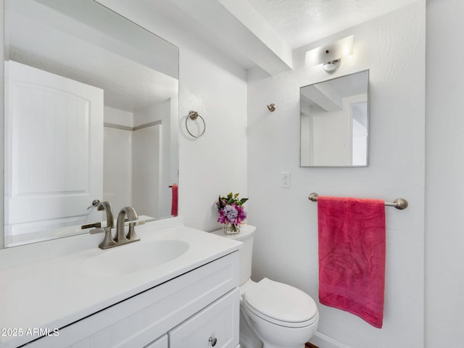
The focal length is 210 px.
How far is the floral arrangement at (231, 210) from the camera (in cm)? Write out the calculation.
Endpoints: (231, 192), (231, 233)
True size ≈ 28.3 cm
Size in the image = 233 - 192 = 41 px
Depth = focal length × true size / size in the image = 210 × 28.3 / 41 = 145.0 cm
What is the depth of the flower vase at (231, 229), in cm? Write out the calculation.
Endpoints: (223, 229), (240, 228)
True size ≈ 11.5 cm
Size in the image = √((240 - 223)² + (229 - 228)²) = 17 px
Depth = focal length × true size / size in the image = 210 × 11.5 / 17 = 142.1 cm
